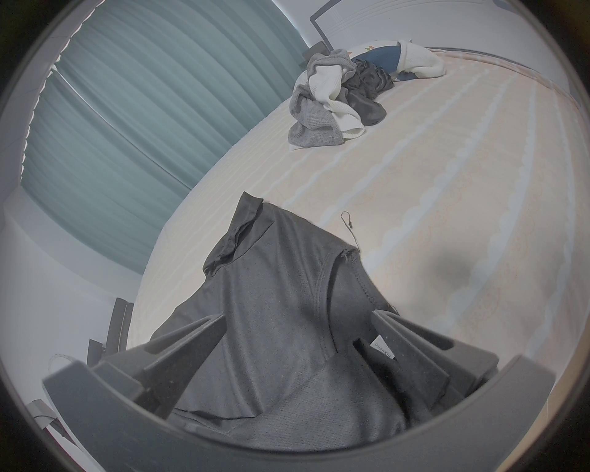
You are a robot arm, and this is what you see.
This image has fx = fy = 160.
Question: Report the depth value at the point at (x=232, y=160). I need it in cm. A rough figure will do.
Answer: 71 centimeters

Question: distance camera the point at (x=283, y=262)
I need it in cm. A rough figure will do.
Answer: 18 centimeters

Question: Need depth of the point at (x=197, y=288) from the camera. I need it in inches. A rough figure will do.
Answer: 11 inches

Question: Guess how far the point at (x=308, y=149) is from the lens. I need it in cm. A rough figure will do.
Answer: 30 centimeters

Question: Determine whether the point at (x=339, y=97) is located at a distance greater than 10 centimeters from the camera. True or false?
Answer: True

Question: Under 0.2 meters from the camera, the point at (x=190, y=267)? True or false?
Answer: False

